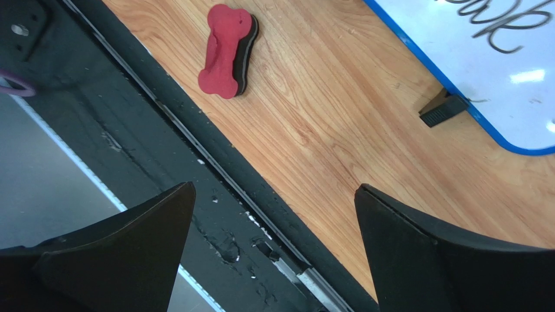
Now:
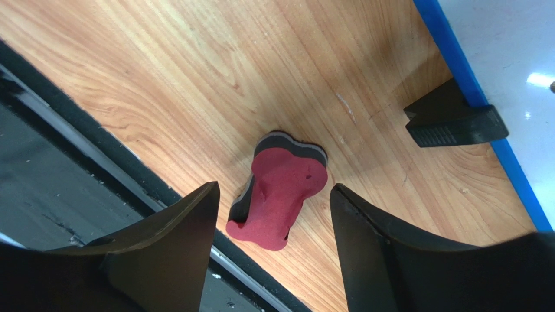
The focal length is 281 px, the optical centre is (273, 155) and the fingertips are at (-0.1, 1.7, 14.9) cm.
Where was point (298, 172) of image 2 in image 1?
[234, 19]
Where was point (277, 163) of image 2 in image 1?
[221, 15]
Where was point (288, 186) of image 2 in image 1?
[230, 33]
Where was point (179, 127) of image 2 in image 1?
[173, 21]
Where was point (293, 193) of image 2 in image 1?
[234, 38]
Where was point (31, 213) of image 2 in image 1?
[82, 116]
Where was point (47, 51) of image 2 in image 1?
out of view
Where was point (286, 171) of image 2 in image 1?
[227, 20]
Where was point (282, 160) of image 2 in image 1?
[224, 12]
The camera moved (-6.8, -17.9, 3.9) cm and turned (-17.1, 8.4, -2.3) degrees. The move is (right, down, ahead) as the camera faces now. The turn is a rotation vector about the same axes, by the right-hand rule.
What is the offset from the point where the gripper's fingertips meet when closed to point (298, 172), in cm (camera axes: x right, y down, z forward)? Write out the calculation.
In image 1: (234, 19)
Lens distortion: small
With the camera's turn undone = (234, 19) rotated by (17.1, -8.4, 2.3) degrees = (185, -118)
Disparity in y = -118 - 172 = -290 px
Pixels from centre = -118 - 155 = -273 px
Depth = (focal length * move down - pixels from centre * move ahead) / disparity = (281 * (-17.9) - (-273) * 3.9) / (-290) = (-5029.9 - (-1064.7)) / (-290) = -3965.2 / (-290) = 13.7 cm
Right of the camera = (x - centre x) * depth / focal length = (298 - 273) * 13.7 / 281 = 1.2 cm
Down from the camera = (y - centre y) * depth / focal length = (172 - 155) * 13.7 / 281 = 0.8 cm
Offset = (right, down, depth) - fingertips = (1.2, 0.8, 13.7) - (-0.1, 1.7, 14.9) = (1.3, -0.9, -1.2) cm
Between the fingers? maybe
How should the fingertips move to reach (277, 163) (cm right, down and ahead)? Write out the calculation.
In image 1: (221, 15)
Lens distortion: small
With the camera's turn undone = (221, 15) rotated by (17.1, -8.4, 2.3) degrees = (167, -127)
Disparity in y = -127 - 163 = -290 px
Pixels from centre = -127 - 155 = -282 px
Depth = (focal length * move down - pixels from centre * move ahead) / disparity = (281 * (-17.9) - (-282) * 3.9) / (-290) = (-5029.9 - (-1099.8)) / (-290) = -3930.1 / (-290) = 13.6 cm
Right of the camera = (x - centre x) * depth / focal length = (277 - 273) * 13.6 / 281 = 0.2 cm
Down from the camera = (y - centre y) * depth / focal length = (163 - 155) * 13.6 / 281 = 0.4 cm
Offset = (right, down, depth) - fingertips = (0.2, 0.4, 13.6) - (-0.1, 1.7, 14.9) = (0.3, -1.3, -1.3) cm
Between the fingers? no
